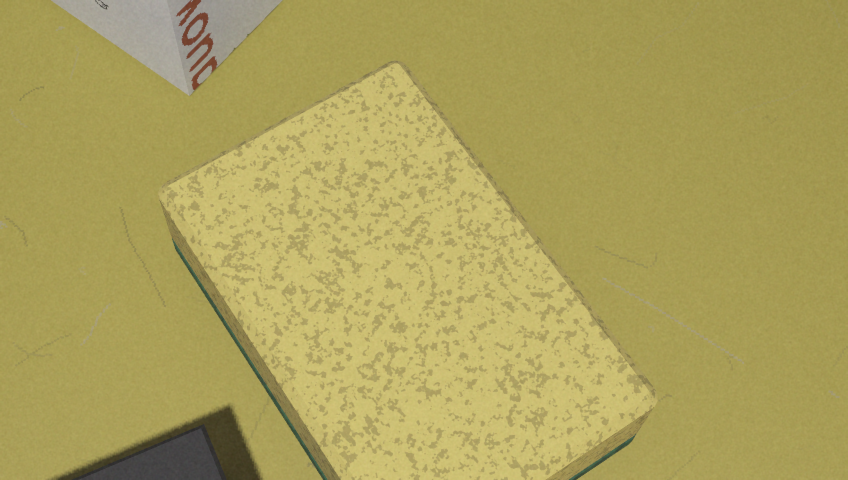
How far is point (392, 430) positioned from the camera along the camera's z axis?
24.4 cm

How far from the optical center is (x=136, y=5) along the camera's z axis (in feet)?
0.927

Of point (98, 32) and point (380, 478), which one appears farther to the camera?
point (98, 32)

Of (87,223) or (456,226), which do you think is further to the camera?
(87,223)

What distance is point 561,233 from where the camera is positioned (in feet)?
0.964

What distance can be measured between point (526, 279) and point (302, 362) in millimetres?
47

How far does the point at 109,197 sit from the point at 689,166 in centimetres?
13.3

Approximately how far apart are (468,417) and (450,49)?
10.5 cm

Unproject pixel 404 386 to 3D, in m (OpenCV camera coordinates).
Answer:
(-0.004, 0.028, 0.248)

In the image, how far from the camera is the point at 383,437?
0.244m

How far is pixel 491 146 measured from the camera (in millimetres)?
303

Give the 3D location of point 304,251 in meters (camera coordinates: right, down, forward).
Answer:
(-0.024, 0.002, 0.259)

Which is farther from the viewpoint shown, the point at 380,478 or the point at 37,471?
the point at 37,471

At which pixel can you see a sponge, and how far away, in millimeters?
(401,297), 256 millimeters

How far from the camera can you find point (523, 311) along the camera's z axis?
0.838 ft

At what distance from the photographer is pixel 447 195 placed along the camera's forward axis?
26.6 centimetres

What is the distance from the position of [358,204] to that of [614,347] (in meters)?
0.059

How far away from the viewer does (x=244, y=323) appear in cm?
25.3
